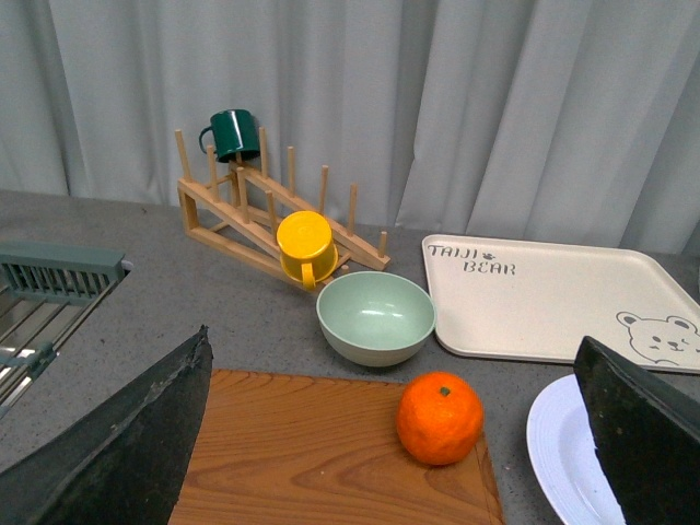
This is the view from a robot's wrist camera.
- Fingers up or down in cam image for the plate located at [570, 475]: Down.
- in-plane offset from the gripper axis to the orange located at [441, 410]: 6.7 cm to the right; 21.3 cm down.
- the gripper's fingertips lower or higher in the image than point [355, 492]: Higher.
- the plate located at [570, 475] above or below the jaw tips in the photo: Below.
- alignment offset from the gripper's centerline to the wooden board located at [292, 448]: 6.0 cm to the left; 26.8 cm down.
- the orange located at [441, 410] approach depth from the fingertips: 17.6 cm.
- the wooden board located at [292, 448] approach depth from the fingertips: 18.2 cm.
